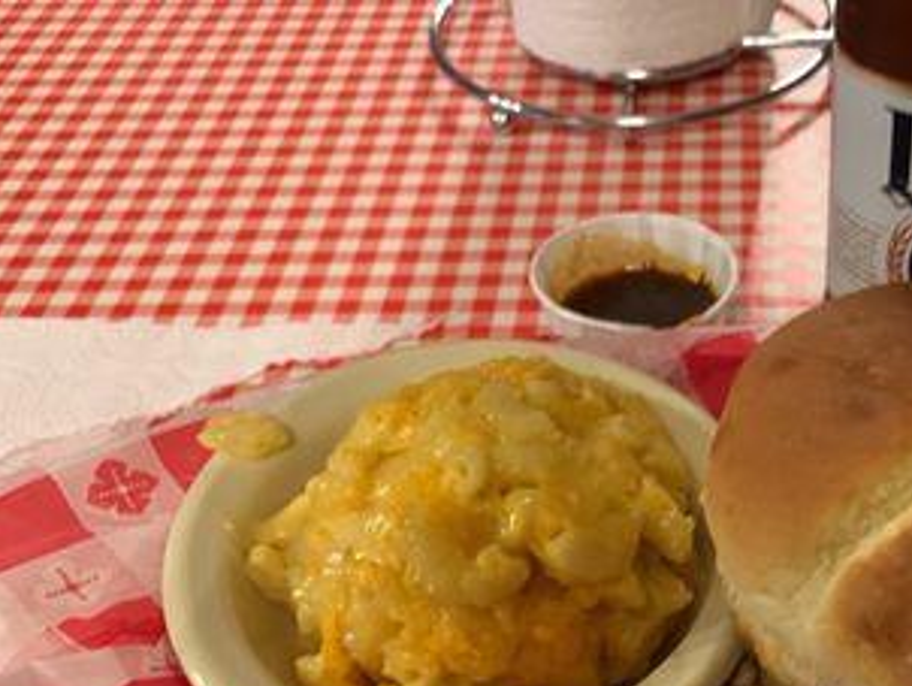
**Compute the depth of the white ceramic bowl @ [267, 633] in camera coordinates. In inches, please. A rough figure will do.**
I'd say 18 inches.

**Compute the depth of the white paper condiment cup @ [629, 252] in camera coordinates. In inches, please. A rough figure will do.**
I'd say 23 inches.

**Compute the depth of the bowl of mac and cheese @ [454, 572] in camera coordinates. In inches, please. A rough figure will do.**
I'd say 17 inches.

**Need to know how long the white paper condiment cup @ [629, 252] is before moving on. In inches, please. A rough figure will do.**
I'd put the white paper condiment cup @ [629, 252] at 2 inches.

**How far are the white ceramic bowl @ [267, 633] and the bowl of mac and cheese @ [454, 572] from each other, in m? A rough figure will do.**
I'd say 0.06 metres.

